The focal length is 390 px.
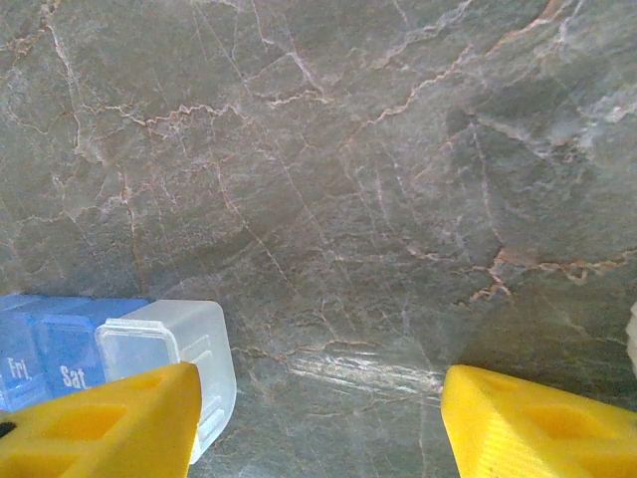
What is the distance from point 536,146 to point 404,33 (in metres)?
0.035

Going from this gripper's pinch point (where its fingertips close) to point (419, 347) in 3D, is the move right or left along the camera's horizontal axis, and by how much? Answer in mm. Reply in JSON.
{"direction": "right", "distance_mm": 23}

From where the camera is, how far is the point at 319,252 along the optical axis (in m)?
0.098

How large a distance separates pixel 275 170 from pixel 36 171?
3.94 inches

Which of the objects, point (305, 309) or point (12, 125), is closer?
point (305, 309)

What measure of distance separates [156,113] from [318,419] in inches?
3.89

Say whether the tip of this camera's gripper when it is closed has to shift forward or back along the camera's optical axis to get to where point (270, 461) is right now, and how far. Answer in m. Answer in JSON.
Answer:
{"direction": "forward", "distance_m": 0.028}

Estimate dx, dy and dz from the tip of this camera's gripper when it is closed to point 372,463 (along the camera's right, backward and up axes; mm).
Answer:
(13, -12, -27)

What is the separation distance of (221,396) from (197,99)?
8.5 centimetres

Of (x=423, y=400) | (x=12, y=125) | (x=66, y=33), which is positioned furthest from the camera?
(x=12, y=125)

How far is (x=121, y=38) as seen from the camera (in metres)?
0.110

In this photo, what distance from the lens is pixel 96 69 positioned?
116 mm

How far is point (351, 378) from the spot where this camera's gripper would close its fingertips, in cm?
1.2

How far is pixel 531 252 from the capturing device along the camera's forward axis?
3.09 inches

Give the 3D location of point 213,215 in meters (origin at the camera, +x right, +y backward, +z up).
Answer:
(-0.031, -0.110, 0.006)

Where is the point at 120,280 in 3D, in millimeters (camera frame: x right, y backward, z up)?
(-69, -133, -15)

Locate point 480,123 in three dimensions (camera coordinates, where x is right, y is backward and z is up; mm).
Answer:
(31, -77, 22)

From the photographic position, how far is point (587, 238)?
0.074 meters

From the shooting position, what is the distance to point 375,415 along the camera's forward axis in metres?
0.102

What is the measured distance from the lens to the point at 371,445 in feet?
0.343

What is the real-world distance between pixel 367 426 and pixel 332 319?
1.23 inches

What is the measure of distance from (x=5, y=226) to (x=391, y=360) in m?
0.160

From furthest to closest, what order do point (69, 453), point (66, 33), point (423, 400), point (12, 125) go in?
point (12, 125), point (66, 33), point (423, 400), point (69, 453)

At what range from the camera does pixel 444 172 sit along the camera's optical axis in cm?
8.2

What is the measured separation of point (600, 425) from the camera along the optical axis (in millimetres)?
64

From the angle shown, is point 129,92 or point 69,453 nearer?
point 69,453

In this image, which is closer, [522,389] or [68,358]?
[522,389]
